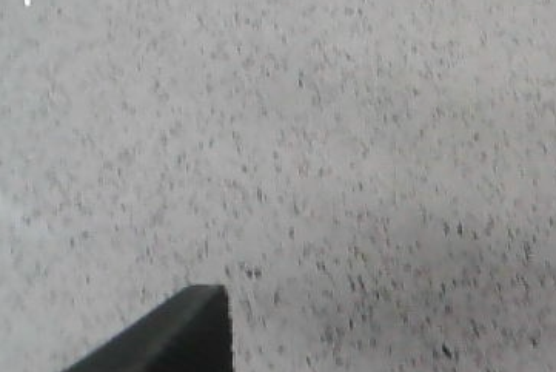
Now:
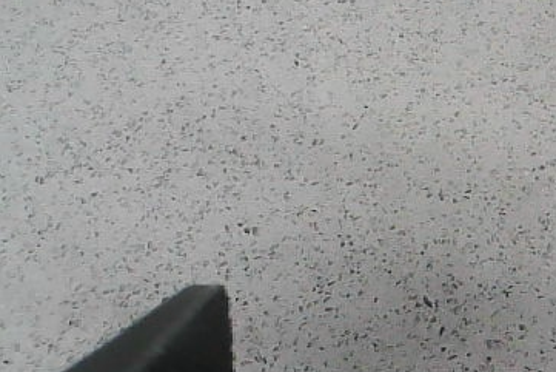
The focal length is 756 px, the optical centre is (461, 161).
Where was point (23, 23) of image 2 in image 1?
[8, 46]
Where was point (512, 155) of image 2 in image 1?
[537, 184]
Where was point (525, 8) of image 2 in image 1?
[550, 14]
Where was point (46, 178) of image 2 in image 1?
[34, 220]
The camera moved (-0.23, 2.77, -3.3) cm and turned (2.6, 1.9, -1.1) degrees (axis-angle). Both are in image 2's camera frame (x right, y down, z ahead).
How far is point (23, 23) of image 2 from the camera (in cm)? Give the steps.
Match in image 1: (8, 46)
Lens distortion: small
With the camera's turn undone = (8, 46) rotated by (-2.6, -1.9, 1.1) degrees = (-22, 70)
Shift in y = 70 − 23 = 47 px
Pixels from centre = 70 − 161 = -91 px
Depth = (focal length × move down − pixels from centre × move ahead) ÷ shift = (756 × 2.77 − (-91) × (-3.3)) ÷ 47 = (2094.12 − 300.3) ÷ 47 = 1793.82 ÷ 47 = 38.2 cm
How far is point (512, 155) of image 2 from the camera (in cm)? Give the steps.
Match in image 1: (537, 184)
Lens distortion: small
With the camera's turn undone = (537, 184) rotated by (-2.6, -1.9, 1.1) degrees = (511, 220)
Shift in y = 220 − 155 = 65 px
Pixels from centre = 220 − 161 = 59 px
Depth = (focal length × move down − pixels from centre × move ahead) ÷ shift = (756 × 2.77 − 59 × (-3.3)) ÷ 65 = (2094.12 − (-194.7)) ÷ 65 = 2288.82 ÷ 65 = 35.2 cm
